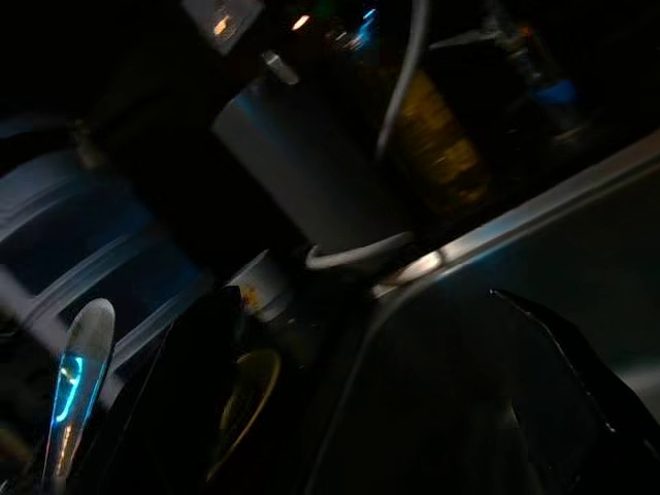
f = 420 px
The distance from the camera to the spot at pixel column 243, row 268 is 0.602 m.
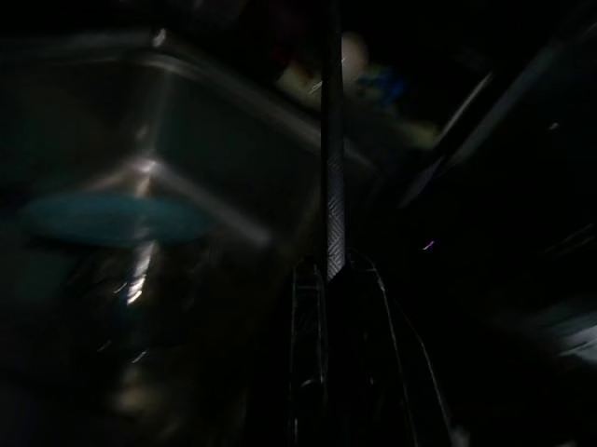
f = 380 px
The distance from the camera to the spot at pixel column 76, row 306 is 0.412 m.
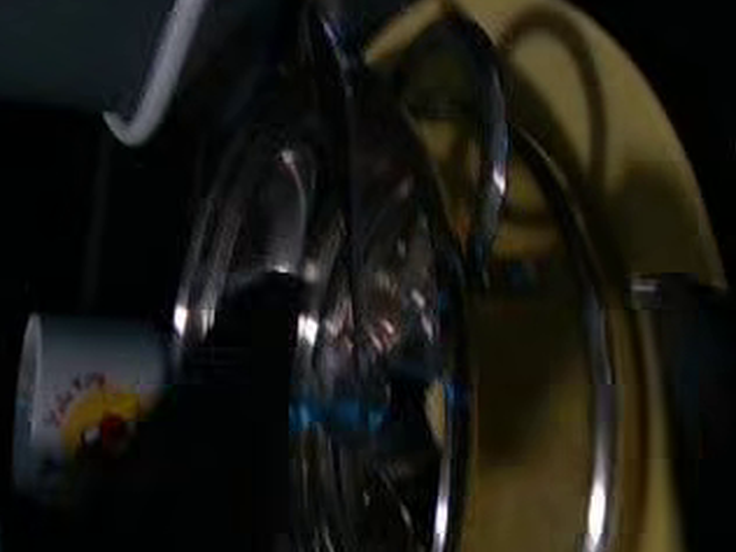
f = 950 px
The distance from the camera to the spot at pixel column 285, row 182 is 0.260 m.
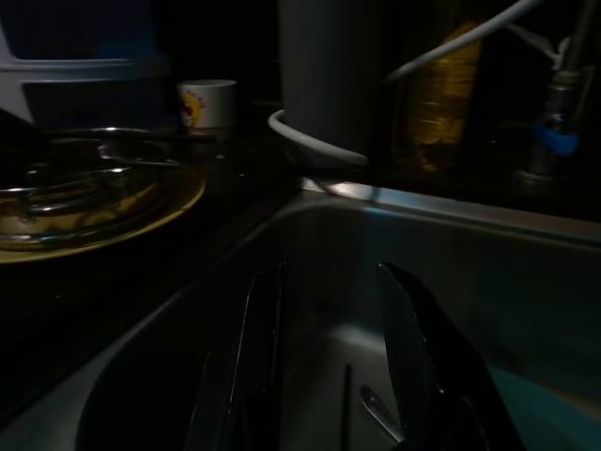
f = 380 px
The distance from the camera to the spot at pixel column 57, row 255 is 0.248 m.
